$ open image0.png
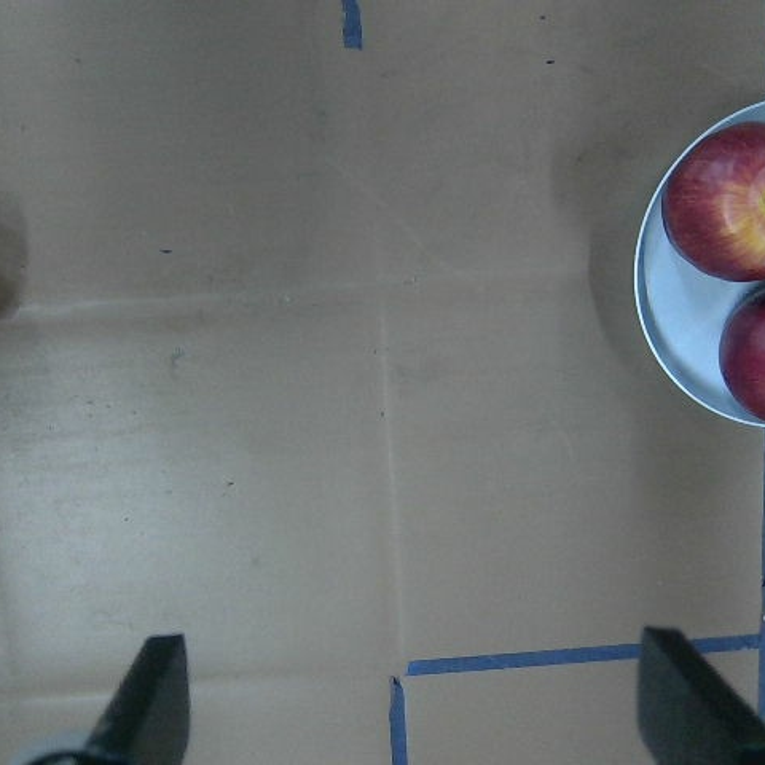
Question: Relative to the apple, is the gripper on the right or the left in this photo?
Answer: left

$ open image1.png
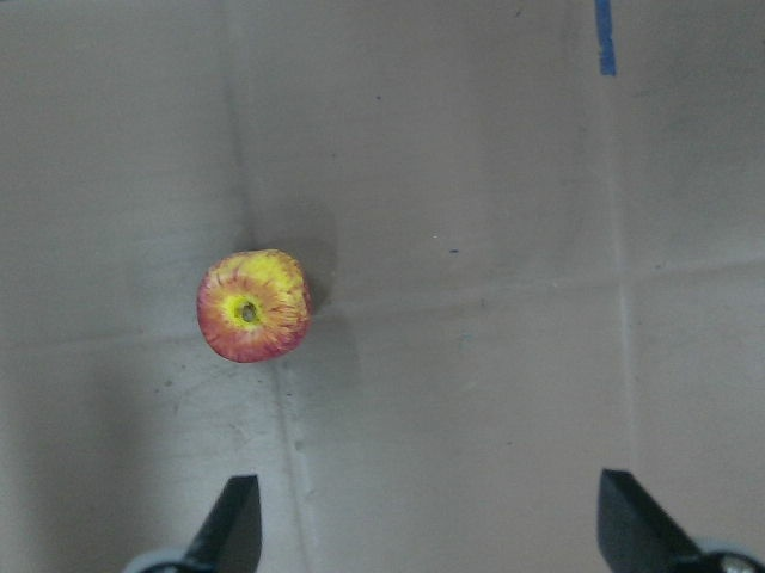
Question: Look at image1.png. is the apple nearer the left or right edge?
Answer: left

